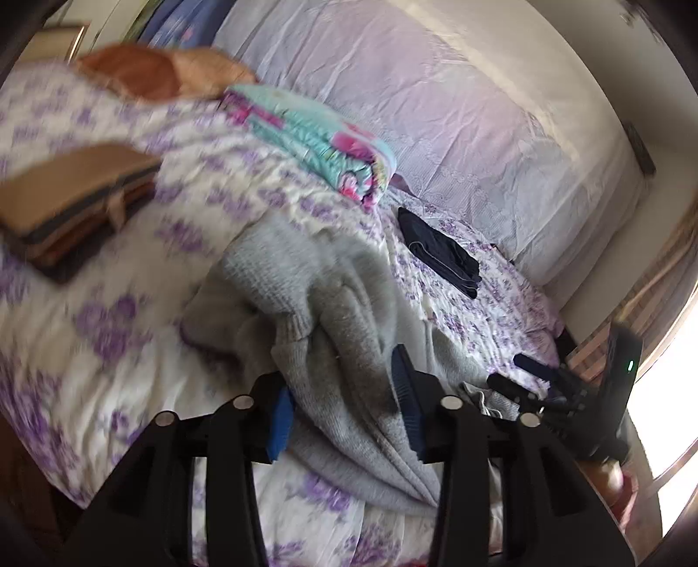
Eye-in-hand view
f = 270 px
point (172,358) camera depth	12 centimetres.
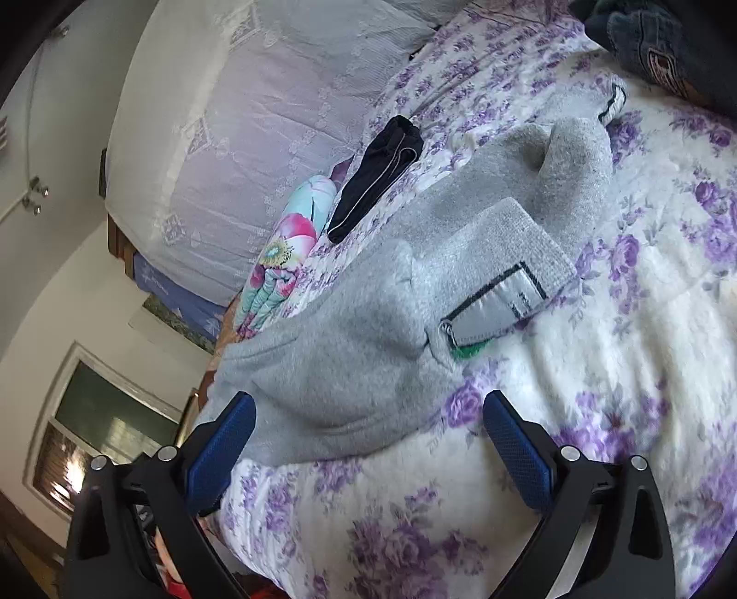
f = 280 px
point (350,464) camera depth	17 centimetres.
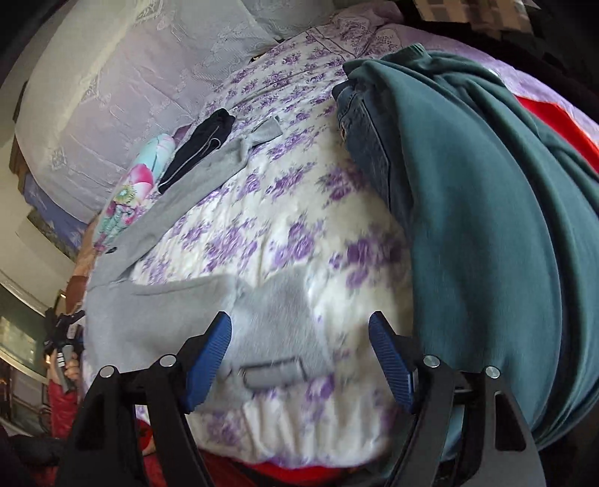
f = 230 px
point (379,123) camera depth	15 centimetres.
